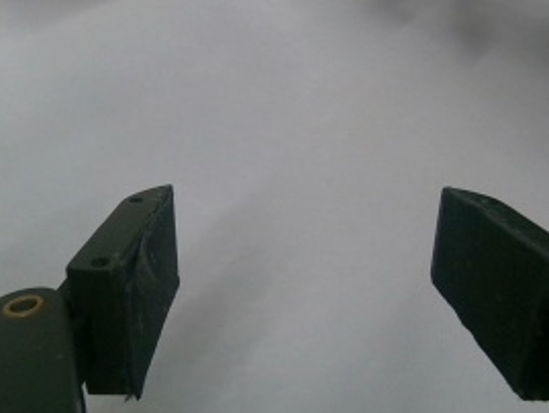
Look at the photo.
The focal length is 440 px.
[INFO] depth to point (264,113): 19.6 centimeters
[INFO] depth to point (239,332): 14.5 centimeters
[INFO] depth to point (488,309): 8.8 centimeters
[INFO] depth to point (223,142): 18.2 centimeters
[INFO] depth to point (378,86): 22.9 centimeters
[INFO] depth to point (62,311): 6.5 centimeters
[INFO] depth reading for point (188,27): 20.9 centimeters
